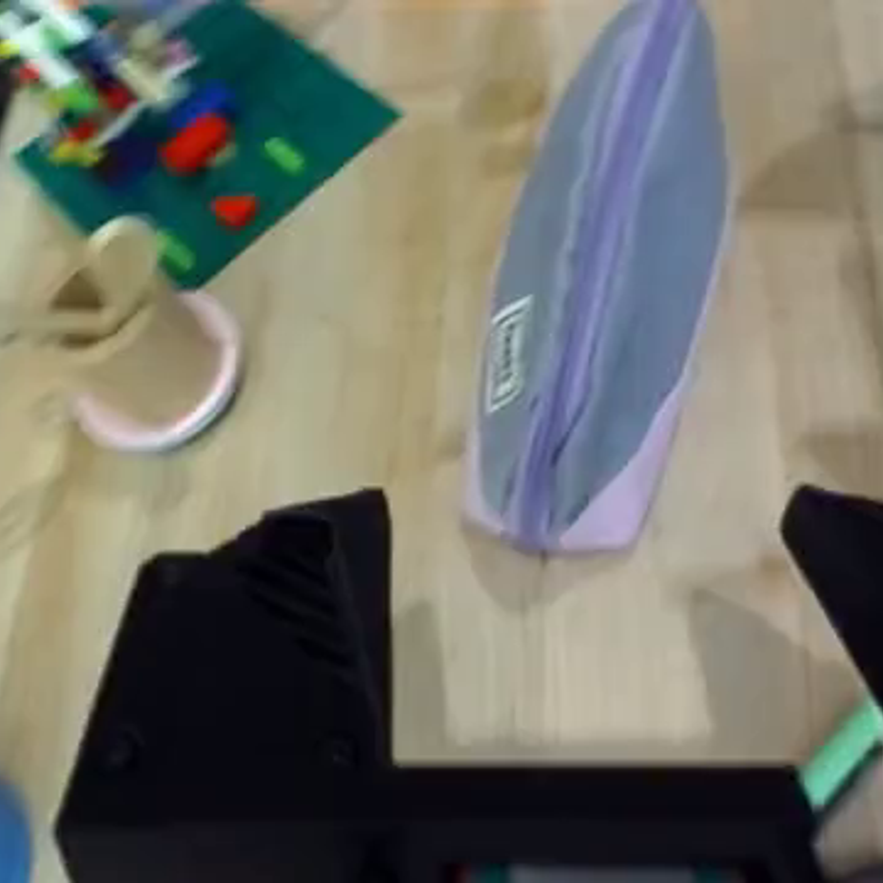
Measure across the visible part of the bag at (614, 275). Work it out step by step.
True size ≈ 8.2 cm
Edges: (504, 248), (708, 299)
Size in pixels = √((708 - 504)² + (299 - 248)²) = 210 px
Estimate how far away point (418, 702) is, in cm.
33.9
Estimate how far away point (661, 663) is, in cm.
32.6
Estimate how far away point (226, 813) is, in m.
0.096
